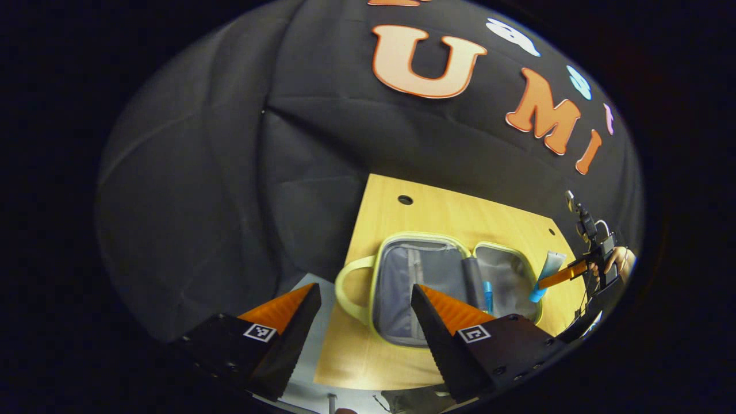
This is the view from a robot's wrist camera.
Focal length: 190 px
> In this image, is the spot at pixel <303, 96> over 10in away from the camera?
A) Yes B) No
A)
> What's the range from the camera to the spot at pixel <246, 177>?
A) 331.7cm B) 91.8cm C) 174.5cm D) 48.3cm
D)
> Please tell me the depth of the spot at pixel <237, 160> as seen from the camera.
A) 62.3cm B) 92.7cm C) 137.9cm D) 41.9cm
D)
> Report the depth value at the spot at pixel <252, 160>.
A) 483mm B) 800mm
A)
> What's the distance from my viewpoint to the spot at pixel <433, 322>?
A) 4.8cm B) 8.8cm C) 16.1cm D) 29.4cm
B)
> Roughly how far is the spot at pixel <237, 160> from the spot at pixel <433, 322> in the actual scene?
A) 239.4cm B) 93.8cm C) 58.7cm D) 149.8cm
C)
